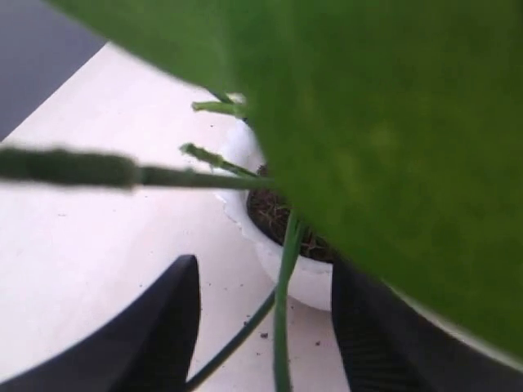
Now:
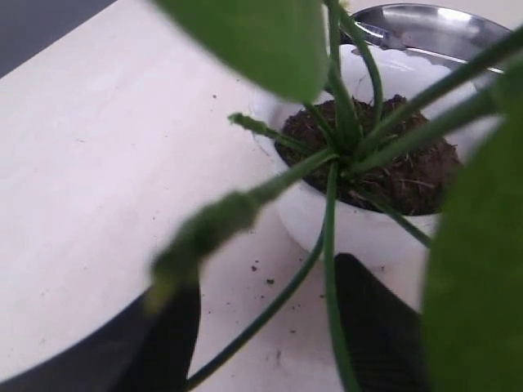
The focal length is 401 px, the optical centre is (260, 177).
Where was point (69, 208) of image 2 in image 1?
[57, 286]
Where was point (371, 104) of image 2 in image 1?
hidden
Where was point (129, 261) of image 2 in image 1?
hidden
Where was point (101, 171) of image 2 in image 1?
[86, 241]
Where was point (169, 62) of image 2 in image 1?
[145, 116]
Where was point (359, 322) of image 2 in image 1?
on the gripper
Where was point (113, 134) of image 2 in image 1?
[95, 200]
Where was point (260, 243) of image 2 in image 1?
[251, 296]
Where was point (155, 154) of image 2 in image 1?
[138, 215]
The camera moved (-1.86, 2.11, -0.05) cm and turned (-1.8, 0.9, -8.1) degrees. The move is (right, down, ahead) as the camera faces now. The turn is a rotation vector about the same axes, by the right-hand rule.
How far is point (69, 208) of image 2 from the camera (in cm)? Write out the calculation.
Same point in image 1: (57, 286)
Lens distortion: small
Corrected for the turn = (57, 286) rotated by (1.8, -0.9, 8.1) degrees = (38, 243)
Parallax in y = 243 - 208 = 35 px
Pixels from centre = 243 - 177 = 66 px
Depth = (focal length × move down - pixels from centre × move ahead) / parallax = (401 × 2.11 - 66 × (-0.05)) / 35 = (846.11 - (-3.3)) / 35 = 849.41 / 35 = 24.3 cm
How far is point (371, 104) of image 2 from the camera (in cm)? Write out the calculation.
Same point in image 1: hidden, so can't triangulate
Depth by eye ≈ 23.3 cm
